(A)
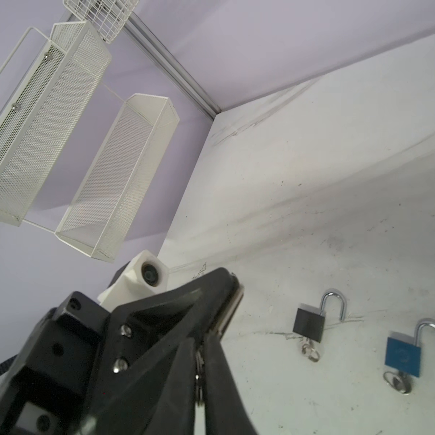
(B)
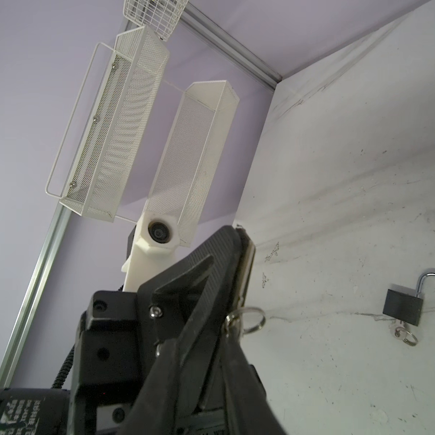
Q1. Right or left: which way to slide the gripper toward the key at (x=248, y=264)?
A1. Right.

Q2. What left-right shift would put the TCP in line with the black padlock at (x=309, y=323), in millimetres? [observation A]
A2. Right 137 mm.

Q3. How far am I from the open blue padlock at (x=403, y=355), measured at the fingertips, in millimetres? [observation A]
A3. ~244 mm.

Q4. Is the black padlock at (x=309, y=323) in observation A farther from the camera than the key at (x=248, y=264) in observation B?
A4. Yes.

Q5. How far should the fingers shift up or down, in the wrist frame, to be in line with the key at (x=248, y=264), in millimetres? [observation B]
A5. Up 19 mm.

